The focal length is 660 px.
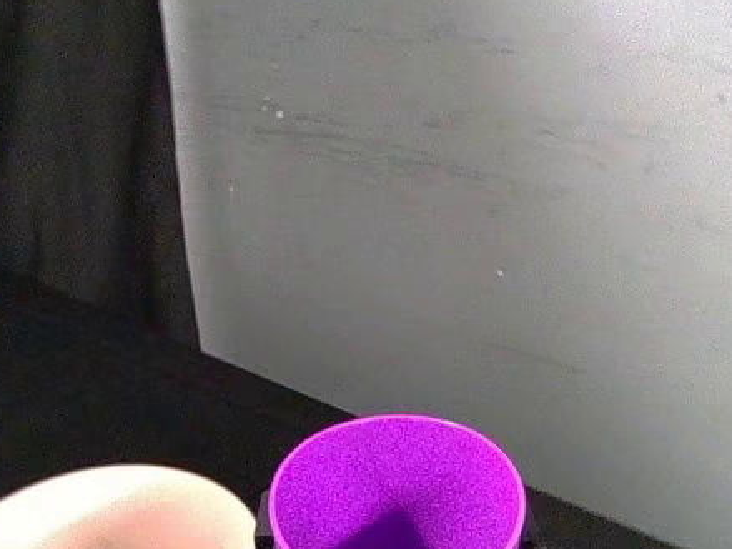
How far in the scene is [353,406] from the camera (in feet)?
3.00

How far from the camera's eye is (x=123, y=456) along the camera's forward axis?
17.83 inches

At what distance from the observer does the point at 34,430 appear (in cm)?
47.5

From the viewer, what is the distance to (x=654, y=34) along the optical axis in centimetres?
60.5

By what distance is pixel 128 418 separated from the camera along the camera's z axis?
495 mm

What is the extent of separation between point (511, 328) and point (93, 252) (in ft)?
1.92

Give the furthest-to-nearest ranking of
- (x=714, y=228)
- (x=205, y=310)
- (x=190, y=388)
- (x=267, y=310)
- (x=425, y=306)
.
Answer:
(x=205, y=310), (x=267, y=310), (x=425, y=306), (x=714, y=228), (x=190, y=388)

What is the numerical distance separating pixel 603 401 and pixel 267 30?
0.60 meters

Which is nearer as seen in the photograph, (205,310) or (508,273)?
(508,273)

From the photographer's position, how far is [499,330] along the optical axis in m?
0.77

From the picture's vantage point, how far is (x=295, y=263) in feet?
2.96

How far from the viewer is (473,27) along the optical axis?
2.267 feet

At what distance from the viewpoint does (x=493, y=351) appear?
0.78 metres

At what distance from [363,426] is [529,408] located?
2.145 feet

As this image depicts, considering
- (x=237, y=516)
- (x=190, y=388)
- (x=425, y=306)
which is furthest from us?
(x=425, y=306)

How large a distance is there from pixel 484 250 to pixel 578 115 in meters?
0.18

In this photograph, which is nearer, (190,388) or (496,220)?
(190,388)

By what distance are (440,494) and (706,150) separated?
562mm

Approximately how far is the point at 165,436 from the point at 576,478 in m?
0.50

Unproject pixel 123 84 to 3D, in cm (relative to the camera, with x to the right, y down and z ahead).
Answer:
(-32.0, -25.2, 85.1)

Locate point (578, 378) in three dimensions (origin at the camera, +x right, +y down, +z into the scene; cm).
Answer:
(23.4, 11.5, 73.0)

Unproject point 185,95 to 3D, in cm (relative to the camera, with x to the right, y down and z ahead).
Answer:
(-26.0, -25.7, 93.2)
